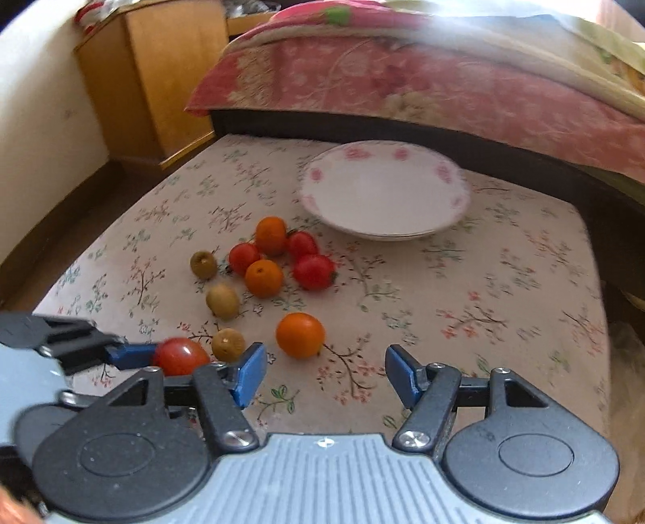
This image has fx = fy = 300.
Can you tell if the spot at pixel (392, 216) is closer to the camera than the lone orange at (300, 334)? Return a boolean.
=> false
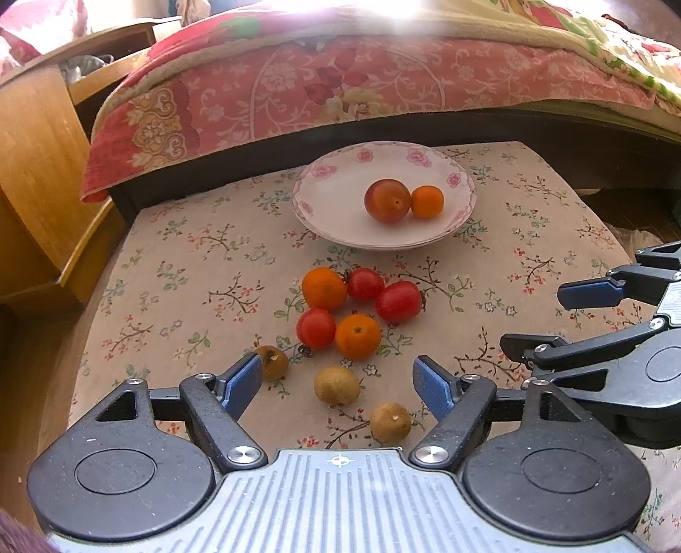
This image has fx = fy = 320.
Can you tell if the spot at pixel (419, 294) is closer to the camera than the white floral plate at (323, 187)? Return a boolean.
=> true
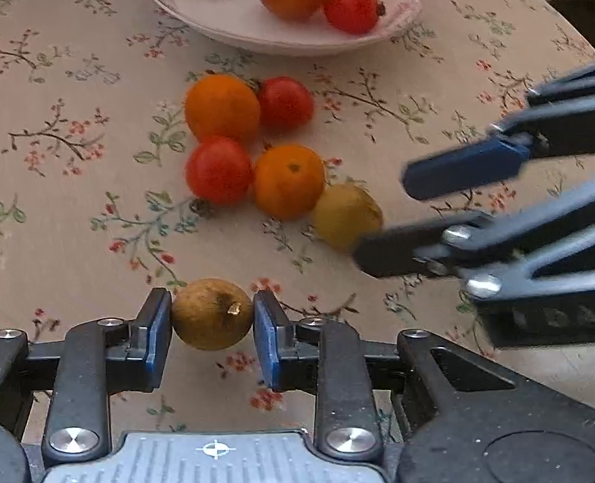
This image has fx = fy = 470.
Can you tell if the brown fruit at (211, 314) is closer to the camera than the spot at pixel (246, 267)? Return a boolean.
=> true
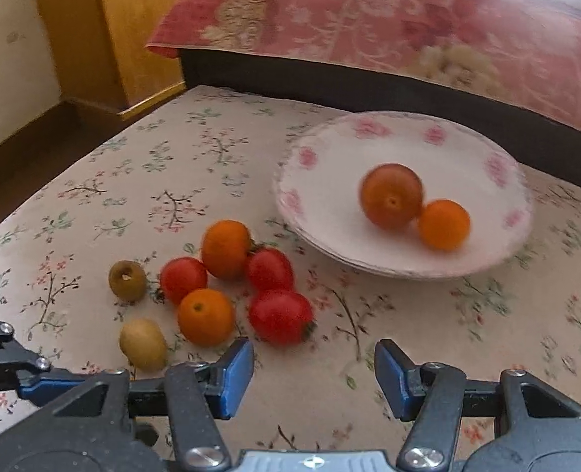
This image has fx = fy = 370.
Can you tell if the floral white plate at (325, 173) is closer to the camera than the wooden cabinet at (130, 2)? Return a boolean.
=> true
